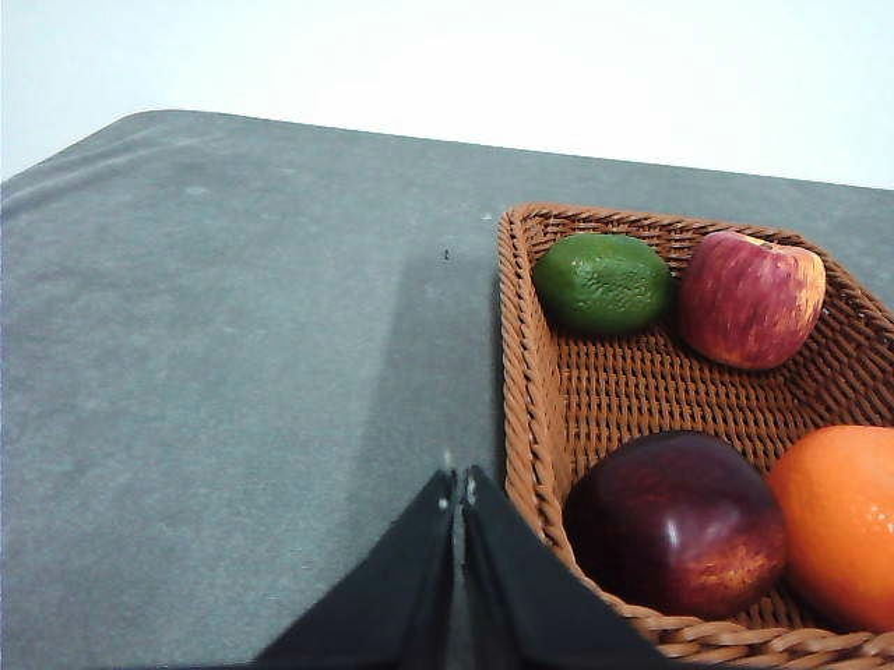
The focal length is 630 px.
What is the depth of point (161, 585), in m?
0.224
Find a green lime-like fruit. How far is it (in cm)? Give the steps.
Position in the image: (604, 285)
Edge pixels: (603, 235), (603, 332)
Apparent size = 332 - 235 = 97 px
Real size ~ 5.5 cm
Depth = focal length * real size / apparent size = 630 * 5.5 / 97 = 35.7 cm
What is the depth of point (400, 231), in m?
0.499
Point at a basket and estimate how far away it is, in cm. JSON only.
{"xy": [579, 394], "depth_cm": 32.8}
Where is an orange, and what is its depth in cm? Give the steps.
Position in the image: (830, 482)
Edge pixels: (830, 427), (830, 617)
Apparent size = 617 - 427 = 190 px
Real size ~ 6.7 cm
Depth = focal length * real size / apparent size = 630 * 6.7 / 190 = 22.2 cm
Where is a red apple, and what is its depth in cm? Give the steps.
Position in the image: (752, 292)
Edge pixels: (734, 366), (764, 241)
Apparent size = sqrt((764 - 734)**2 + (366 - 241)**2) = 129 px
Real size ~ 6.7 cm
Depth = focal length * real size / apparent size = 630 * 6.7 / 129 = 32.7 cm
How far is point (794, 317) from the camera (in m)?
0.323
